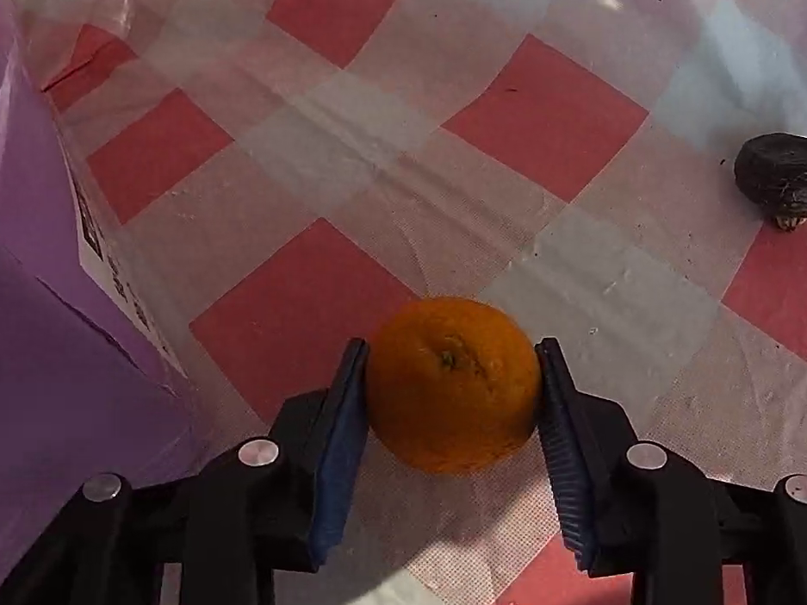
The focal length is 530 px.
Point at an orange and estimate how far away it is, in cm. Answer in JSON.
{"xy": [453, 385], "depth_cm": 9.3}
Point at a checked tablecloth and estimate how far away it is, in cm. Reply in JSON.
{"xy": [537, 118], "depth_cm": 18.8}
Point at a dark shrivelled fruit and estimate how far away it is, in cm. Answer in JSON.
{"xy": [791, 174], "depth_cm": 14.2}
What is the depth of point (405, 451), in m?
0.099
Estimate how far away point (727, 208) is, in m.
0.161
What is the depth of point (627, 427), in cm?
8.8
